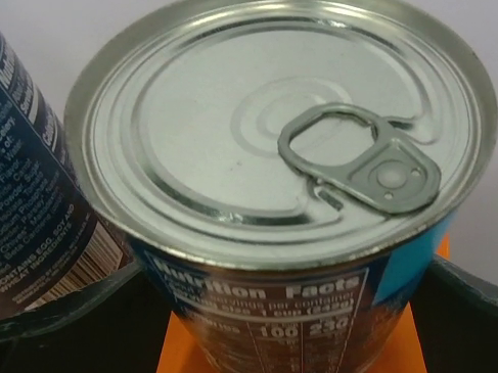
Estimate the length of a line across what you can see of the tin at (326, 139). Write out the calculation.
Physical size ≈ 8.4 cm
Edges: (148, 273), (460, 39)
Size in the image = √((460 − 148)² + (273 − 39)²) = 390 px
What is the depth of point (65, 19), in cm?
29.7
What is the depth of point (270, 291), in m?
0.07
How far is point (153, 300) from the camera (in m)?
0.12
